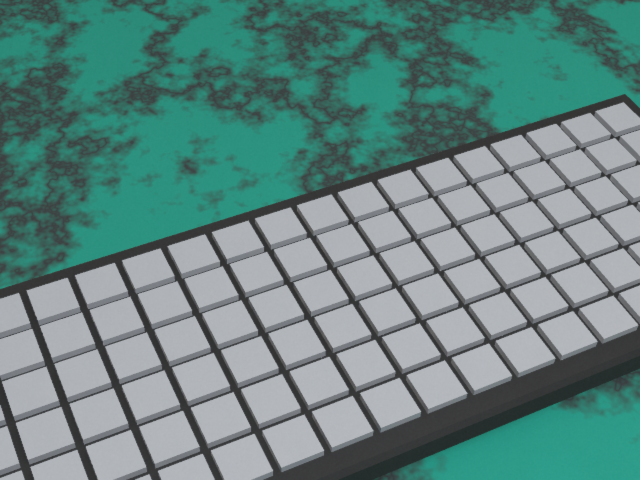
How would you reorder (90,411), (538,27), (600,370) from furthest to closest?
(538,27) → (600,370) → (90,411)

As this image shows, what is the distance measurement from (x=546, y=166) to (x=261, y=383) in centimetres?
16.8

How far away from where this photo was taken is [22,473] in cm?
35.1

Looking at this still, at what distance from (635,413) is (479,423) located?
64mm

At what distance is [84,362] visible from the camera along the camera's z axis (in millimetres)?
383

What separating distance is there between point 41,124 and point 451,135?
0.193 meters

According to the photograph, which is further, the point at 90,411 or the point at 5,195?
the point at 5,195

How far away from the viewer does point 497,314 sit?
0.404 metres

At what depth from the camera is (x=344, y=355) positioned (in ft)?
1.275

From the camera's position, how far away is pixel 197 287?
409 mm

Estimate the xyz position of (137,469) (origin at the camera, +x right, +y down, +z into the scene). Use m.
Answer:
(-0.061, 0.077, 0.354)

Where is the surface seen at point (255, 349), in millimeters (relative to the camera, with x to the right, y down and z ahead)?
(-24, 40, 389)

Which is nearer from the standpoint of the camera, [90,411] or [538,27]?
[90,411]

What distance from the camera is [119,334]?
0.392 meters

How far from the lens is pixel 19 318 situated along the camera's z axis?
0.396 metres

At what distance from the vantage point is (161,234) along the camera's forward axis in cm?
45.0

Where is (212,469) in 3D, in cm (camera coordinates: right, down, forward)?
(-3.6, 7.8, 35.8)

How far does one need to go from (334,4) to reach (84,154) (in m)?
0.169

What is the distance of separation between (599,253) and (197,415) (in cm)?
17.7

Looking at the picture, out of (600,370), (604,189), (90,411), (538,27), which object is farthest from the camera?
(538,27)

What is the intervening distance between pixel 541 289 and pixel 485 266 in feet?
0.081

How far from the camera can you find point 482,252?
0.427 meters
